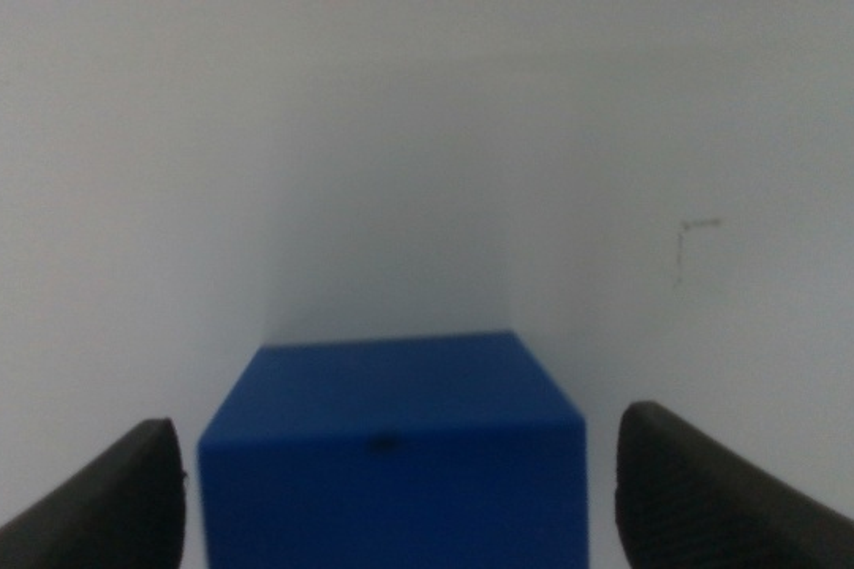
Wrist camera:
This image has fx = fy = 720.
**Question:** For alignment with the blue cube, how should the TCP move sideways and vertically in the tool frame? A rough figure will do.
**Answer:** It needs 3 millimetres to the left and 9 millimetres up.

